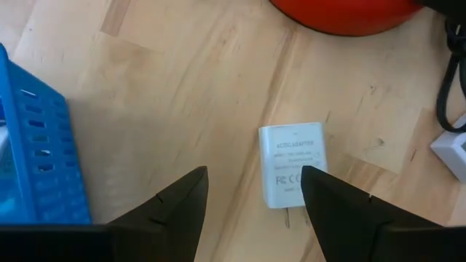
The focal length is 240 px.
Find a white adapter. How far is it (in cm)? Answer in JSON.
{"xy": [292, 142], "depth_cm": 13.6}
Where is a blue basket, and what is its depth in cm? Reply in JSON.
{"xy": [42, 193], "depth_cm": 10.5}
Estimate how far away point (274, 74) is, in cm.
15.5
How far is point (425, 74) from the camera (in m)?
0.16
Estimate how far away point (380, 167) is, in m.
0.15
